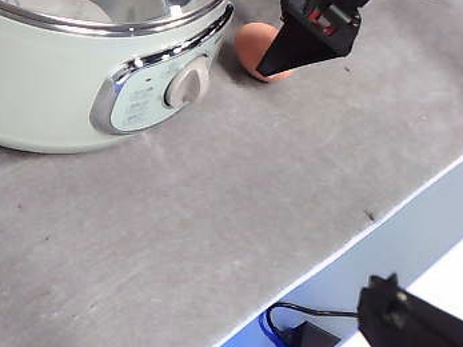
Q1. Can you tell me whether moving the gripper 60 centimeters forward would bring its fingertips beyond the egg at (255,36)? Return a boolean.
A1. true

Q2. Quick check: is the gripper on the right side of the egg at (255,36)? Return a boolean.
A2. false

